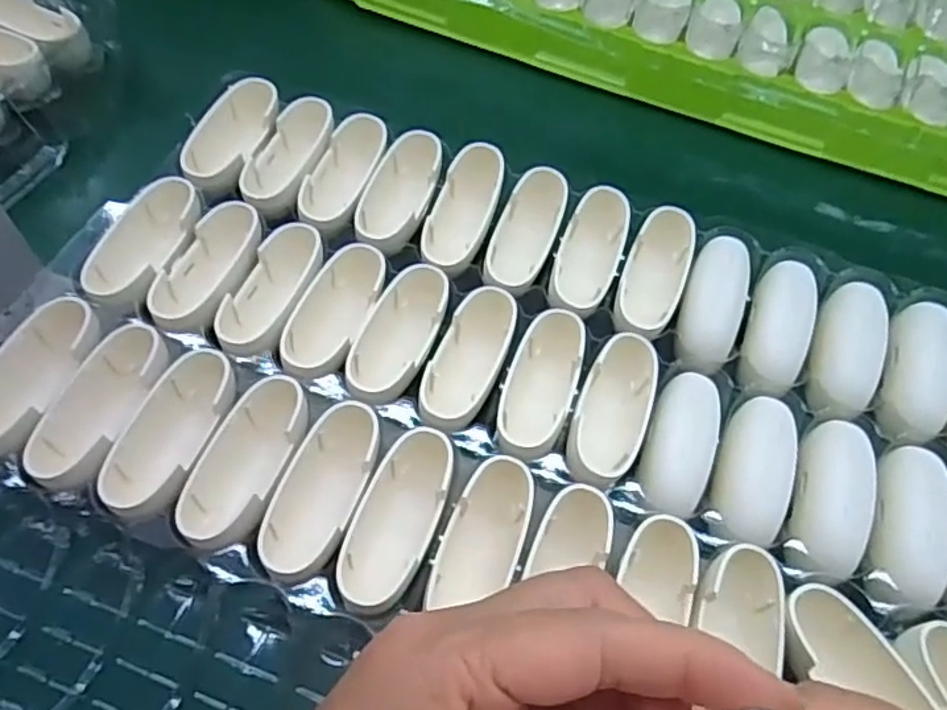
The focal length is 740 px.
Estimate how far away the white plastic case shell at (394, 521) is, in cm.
27.3
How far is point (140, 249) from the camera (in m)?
0.321
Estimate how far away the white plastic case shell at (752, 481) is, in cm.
29.4
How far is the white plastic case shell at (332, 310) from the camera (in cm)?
31.8
